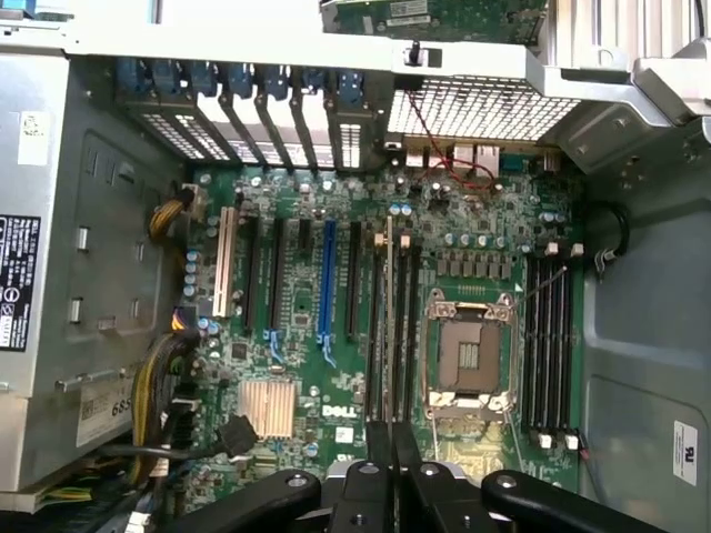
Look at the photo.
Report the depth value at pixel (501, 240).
roughly 13.7 inches
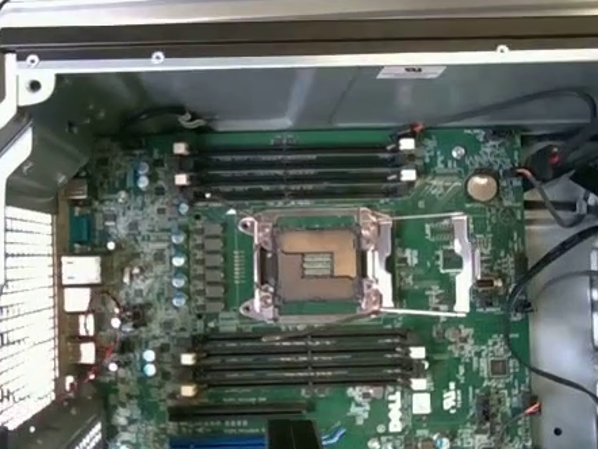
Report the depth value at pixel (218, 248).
roughly 13.7 inches
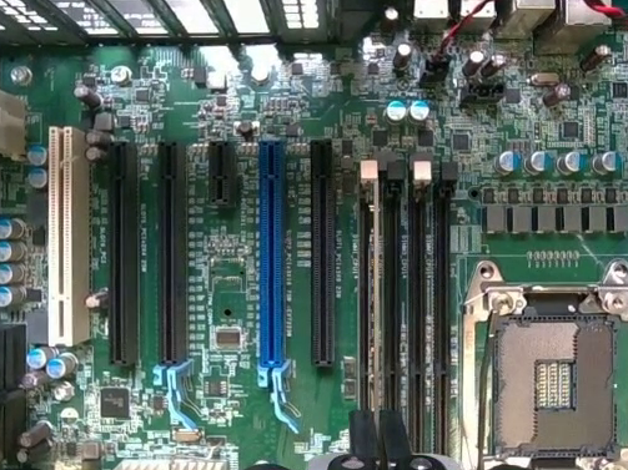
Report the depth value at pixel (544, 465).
roughly 7.7 inches
